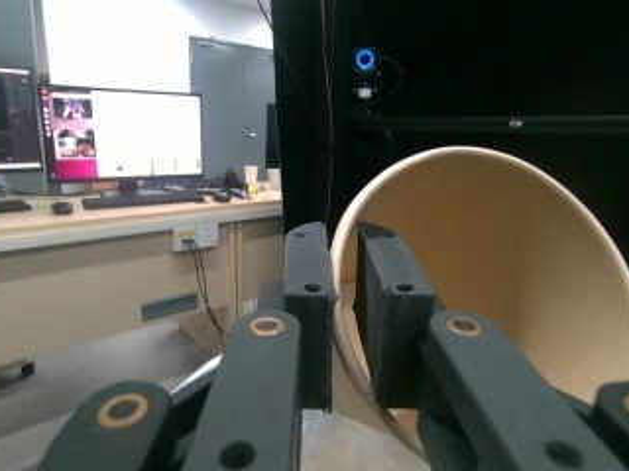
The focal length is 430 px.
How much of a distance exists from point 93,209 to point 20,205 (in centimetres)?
23.4

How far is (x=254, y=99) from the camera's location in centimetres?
469.5

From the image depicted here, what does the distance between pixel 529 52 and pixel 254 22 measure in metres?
4.07

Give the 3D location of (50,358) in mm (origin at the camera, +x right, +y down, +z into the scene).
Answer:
(-1178, 547, 1840)

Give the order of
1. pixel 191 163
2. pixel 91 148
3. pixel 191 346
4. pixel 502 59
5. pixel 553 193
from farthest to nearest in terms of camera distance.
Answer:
1. pixel 191 346
2. pixel 191 163
3. pixel 91 148
4. pixel 502 59
5. pixel 553 193

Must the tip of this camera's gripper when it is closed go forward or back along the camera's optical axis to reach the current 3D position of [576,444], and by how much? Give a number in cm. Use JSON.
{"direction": "back", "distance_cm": 6.4}

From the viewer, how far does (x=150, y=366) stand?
1.83m

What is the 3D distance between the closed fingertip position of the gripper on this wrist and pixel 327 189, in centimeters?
133.5

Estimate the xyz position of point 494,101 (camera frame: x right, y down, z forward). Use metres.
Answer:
(0.468, -0.352, 1.127)

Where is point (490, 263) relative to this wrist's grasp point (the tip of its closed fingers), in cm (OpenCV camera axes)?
(6.5, 0.4, 6.0)

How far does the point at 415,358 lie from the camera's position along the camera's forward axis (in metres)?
0.08

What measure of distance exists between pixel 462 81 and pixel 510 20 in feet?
0.58

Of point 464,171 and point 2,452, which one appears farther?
point 2,452

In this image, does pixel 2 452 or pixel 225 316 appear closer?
pixel 2 452

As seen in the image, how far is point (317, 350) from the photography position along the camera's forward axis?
0.263 feet

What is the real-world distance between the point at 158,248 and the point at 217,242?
0.22 m

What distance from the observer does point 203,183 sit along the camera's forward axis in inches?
74.07

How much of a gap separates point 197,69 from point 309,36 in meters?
3.33

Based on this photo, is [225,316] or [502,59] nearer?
[502,59]

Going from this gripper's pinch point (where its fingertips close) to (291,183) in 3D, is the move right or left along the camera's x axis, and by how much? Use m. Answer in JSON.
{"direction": "left", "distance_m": 0.081}

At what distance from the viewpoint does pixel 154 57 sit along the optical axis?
12.826 feet

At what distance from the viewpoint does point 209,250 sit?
5.205 feet

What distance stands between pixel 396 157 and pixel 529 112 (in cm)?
42.1

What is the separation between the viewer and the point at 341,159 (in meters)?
1.44

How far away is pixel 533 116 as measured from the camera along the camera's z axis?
1053 mm

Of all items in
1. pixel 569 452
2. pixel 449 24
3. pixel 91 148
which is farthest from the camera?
pixel 91 148

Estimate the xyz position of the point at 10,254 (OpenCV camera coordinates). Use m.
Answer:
(-0.867, 0.053, 1.174)
